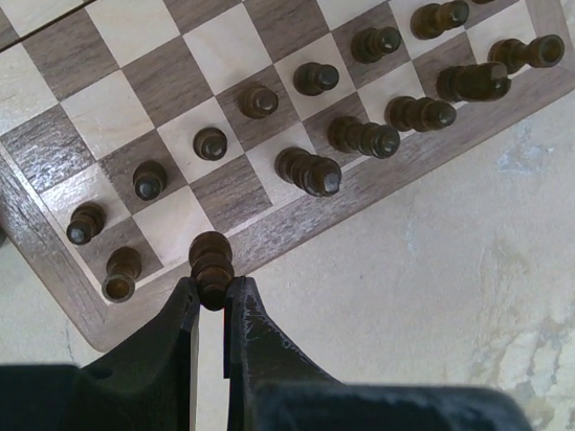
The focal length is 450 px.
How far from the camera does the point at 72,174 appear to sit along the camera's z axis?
0.196 meters

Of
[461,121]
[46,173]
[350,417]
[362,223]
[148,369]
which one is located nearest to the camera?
[350,417]

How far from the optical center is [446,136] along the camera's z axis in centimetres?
23.6

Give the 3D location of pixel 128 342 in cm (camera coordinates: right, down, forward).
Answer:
(-3.2, 2.6, 8.8)

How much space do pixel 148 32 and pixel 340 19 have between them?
0.088 m

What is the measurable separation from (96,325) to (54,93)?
0.112 meters

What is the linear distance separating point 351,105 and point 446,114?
0.157 ft

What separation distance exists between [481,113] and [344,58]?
79mm

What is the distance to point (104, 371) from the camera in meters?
0.070

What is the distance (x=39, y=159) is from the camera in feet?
0.626

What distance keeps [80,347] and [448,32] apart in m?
0.252

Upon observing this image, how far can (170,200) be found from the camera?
21.0cm

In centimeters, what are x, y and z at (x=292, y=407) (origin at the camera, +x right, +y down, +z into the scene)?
(0.0, 1.3, 3.2)

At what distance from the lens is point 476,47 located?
228 mm

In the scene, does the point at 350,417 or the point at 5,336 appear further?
the point at 5,336

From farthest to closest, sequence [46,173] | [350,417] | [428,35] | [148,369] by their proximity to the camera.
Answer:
[428,35], [46,173], [148,369], [350,417]

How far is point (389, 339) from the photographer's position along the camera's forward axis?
0.942 feet

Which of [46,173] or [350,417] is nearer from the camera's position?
[350,417]

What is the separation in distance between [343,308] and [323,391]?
0.247m

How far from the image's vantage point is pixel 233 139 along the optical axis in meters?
0.210

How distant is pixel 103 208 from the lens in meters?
0.203

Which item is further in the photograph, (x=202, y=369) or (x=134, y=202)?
(x=134, y=202)

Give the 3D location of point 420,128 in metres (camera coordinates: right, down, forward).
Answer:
(0.058, -0.038, 0.202)
